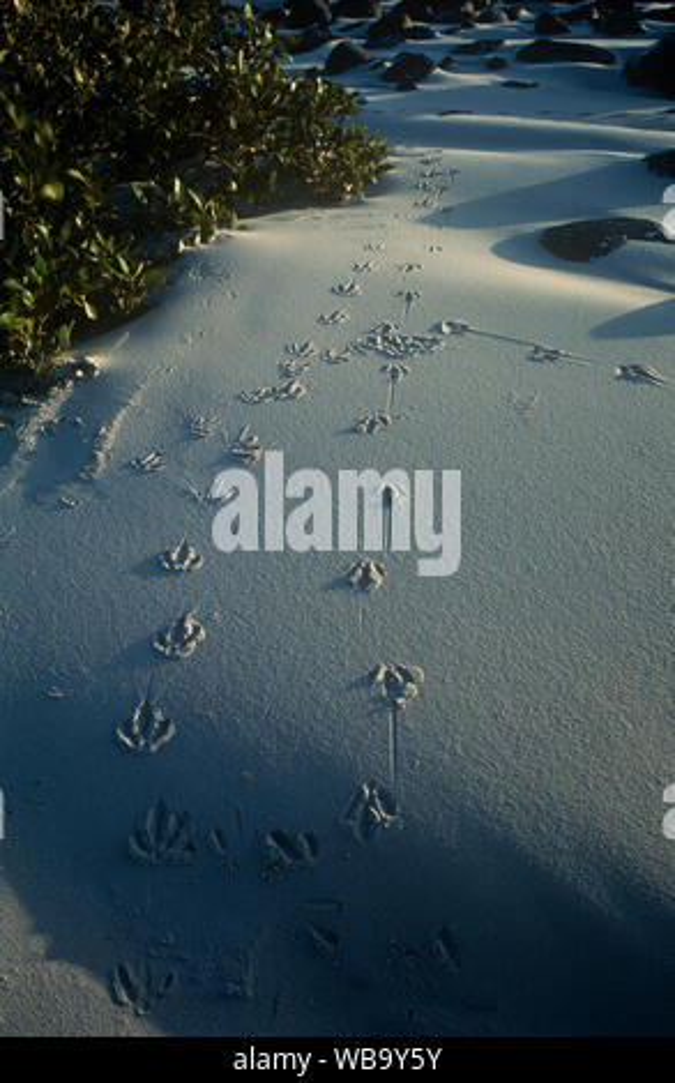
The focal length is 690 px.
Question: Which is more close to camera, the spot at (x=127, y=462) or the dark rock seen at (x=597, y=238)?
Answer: The spot at (x=127, y=462).

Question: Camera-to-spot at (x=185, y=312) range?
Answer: Approximately 2.14 m.

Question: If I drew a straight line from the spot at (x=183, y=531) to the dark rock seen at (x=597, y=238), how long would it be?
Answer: Approximately 2.00 m.

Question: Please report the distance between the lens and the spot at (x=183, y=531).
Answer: Approximately 1.53 m.

